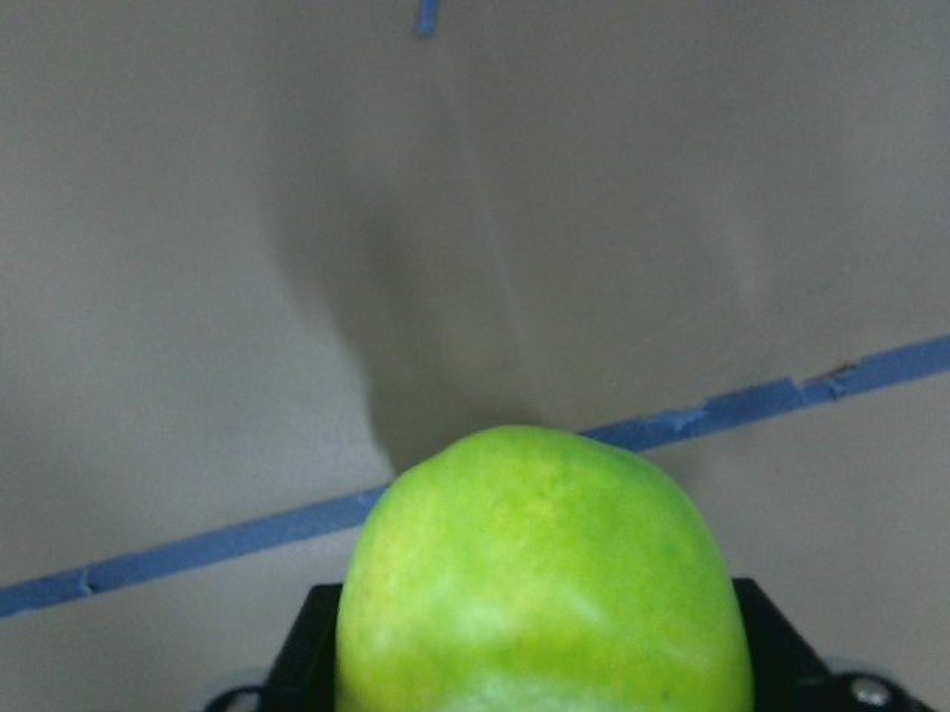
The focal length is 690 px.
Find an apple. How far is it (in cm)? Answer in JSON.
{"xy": [536, 571], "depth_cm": 12.1}
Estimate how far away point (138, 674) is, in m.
0.202
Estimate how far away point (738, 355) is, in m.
0.161
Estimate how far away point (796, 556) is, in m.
0.187
